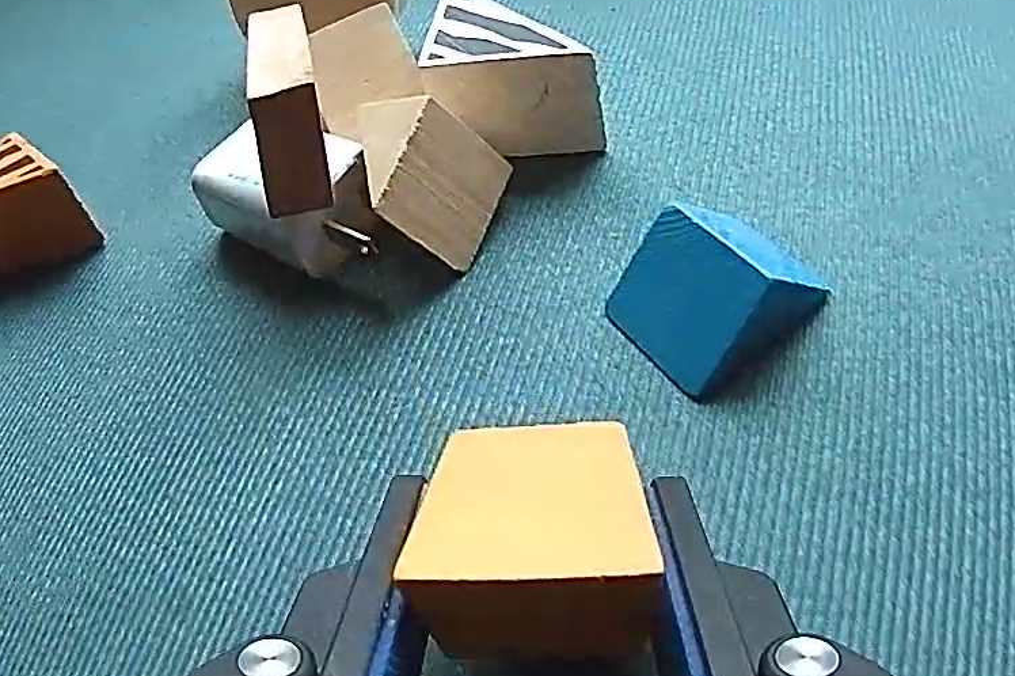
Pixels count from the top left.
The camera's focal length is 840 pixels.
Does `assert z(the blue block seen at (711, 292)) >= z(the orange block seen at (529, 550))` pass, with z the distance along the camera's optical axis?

yes

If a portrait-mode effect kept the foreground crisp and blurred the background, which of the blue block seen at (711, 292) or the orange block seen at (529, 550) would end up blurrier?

the blue block

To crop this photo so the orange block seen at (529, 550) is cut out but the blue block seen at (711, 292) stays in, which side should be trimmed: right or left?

left

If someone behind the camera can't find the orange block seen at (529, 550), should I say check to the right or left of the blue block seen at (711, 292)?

left

